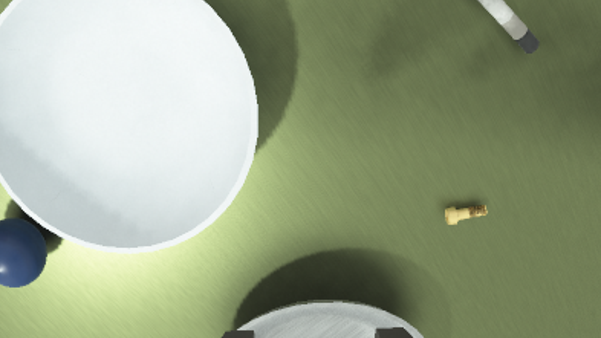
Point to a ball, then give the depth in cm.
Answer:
[12, 253], 23.3 cm

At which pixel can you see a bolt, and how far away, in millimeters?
[464, 213], 262 millimeters

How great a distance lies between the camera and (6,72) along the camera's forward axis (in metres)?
0.206

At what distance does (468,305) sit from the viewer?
296 millimetres

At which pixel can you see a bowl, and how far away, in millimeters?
(116,107), 237 millimeters

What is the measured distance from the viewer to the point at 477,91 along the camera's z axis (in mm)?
244

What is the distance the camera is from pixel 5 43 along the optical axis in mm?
195

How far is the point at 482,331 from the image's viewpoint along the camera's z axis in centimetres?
30.5

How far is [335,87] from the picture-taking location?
0.793ft

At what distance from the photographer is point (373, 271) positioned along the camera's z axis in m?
0.283
